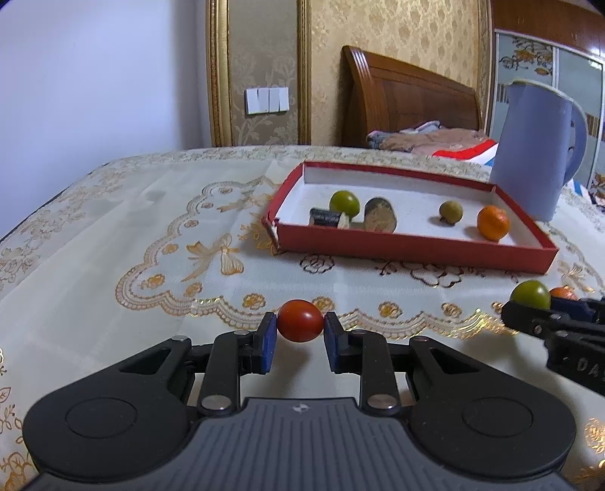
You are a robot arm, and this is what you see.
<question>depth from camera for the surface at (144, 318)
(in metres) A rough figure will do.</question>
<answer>0.20 m</answer>
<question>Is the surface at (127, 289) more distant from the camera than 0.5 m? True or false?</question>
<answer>False</answer>
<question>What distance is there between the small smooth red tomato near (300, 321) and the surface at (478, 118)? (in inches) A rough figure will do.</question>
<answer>111 in</answer>
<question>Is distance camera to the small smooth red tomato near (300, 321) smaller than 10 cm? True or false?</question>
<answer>False</answer>
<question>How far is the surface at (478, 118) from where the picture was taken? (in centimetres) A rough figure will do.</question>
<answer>204 cm</answer>
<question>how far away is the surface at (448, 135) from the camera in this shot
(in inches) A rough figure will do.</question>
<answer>53 in</answer>
